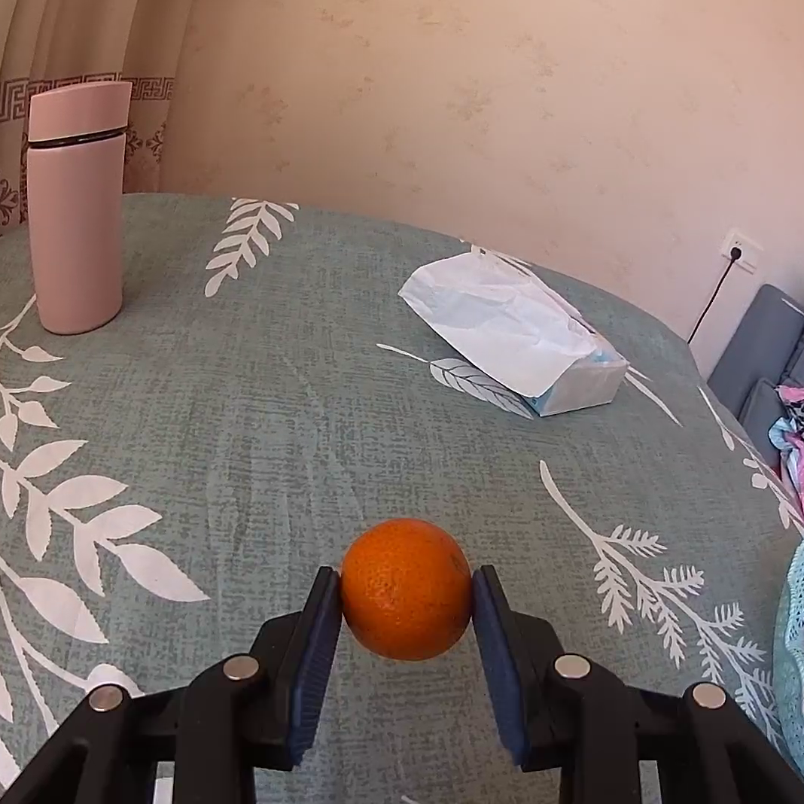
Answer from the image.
Which of the pink flask seen at (62, 230) or the orange seen at (404, 577) could the wrist camera touch with a longer straight move?
Answer: the pink flask
If you crop this photo from the top edge downward, is the orange seen at (404, 577) the last of the two to be cut away, compared with the pink flask seen at (62, 230)?
Answer: yes
If the robot grabbed the pink flask seen at (62, 230) when it meant to grab the orange seen at (404, 577), did it err to the left or right?
Answer: left
To slide the pink flask seen at (62, 230) away from the orange seen at (404, 577), which way do I push it, right or left, from the camera's view?
Answer: left
